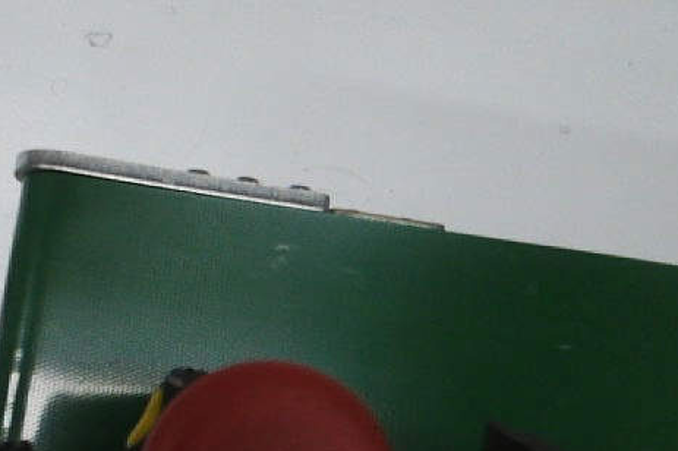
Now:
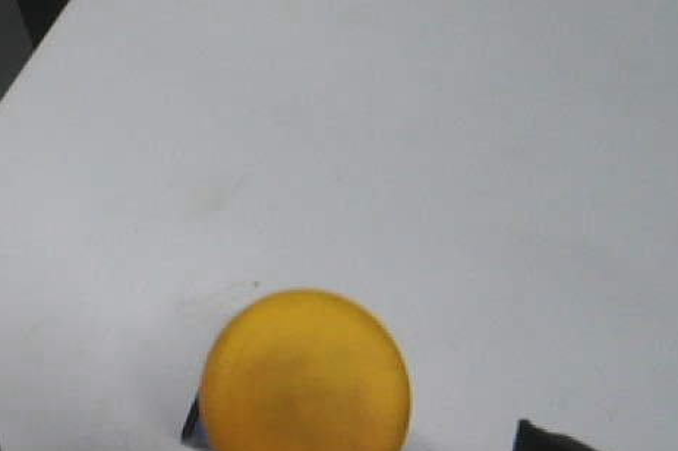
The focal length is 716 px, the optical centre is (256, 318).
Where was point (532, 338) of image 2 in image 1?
out of view
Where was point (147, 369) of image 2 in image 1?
out of view
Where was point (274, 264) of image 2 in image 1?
out of view
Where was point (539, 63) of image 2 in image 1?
out of view
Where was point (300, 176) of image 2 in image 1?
out of view
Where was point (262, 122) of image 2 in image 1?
out of view
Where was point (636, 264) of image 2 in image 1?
out of view
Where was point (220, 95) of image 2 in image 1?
out of view
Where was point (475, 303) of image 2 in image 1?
out of view
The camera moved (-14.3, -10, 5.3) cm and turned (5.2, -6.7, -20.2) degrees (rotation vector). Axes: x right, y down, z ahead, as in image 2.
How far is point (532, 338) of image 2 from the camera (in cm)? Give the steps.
Match in image 1: out of view, so can't triangulate
Depth by eye ≈ 21.4 cm
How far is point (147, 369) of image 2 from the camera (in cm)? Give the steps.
Match in image 1: out of view, so can't triangulate
Depth by eye ≈ 20.1 cm
